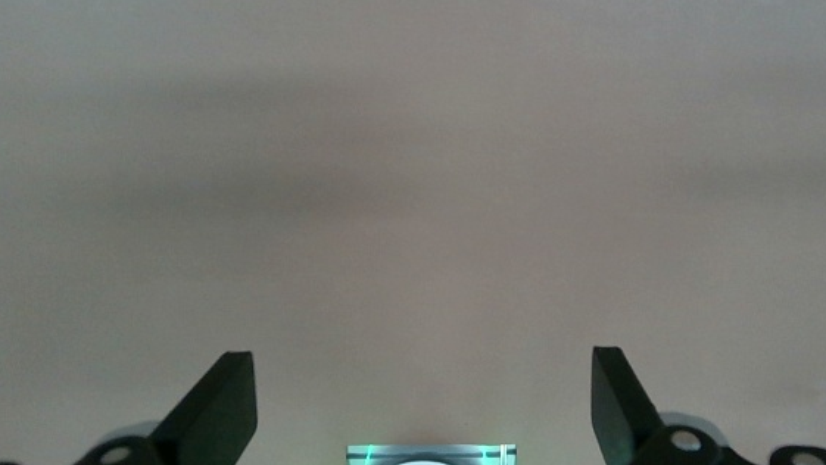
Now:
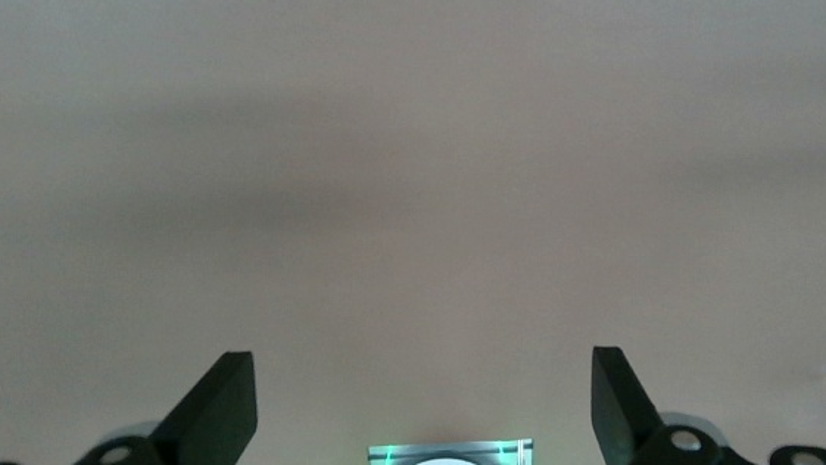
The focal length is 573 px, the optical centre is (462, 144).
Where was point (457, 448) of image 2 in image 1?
[438, 450]
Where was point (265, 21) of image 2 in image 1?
[252, 3]
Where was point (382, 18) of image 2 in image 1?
[374, 4]
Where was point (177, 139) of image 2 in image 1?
[158, 122]
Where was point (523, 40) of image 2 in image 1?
[521, 33]
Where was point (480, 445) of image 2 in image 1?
[463, 448]
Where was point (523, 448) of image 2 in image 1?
[506, 453]
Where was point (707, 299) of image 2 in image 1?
[702, 309]
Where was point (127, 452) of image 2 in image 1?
on the gripper
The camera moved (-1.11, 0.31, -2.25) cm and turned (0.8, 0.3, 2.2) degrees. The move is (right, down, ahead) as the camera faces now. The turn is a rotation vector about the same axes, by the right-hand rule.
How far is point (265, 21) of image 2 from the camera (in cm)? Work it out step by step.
Match in image 1: (252, 3)
Lens distortion: small
With the camera's turn undone = (252, 3) rotated by (-0.8, -0.3, -2.2) degrees = (244, 19)
Shift in x = 244 − 265 = -21 px
Pixels from centre = 244 − 462 = -218 px
Depth = (focal length × move right − pixels from centre × move ahead) ÷ shift = (573 × (-1.11) − (-218) × (-2.25)) ÷ (-21) = (-636.03 − 490.5) ÷ (-21) = -1126.53 ÷ (-21) = 53.6 cm
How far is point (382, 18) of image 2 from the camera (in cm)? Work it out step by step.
Match in image 1: (374, 4)
Lens distortion: small
With the camera's turn undone = (374, 4) rotated by (-0.8, -0.3, -2.2) degrees = (366, 16)
Shift in x = 366 − 382 = -16 px
Pixels from centre = 366 − 462 = -96 px
Depth = (focal length × move right − pixels from centre × move ahead) ÷ shift = (573 × (-1.11) − (-96) × (-2.25)) ÷ (-16) = (-636.03 − 216) ÷ (-16) = -852.03 ÷ (-16) = 53.3 cm
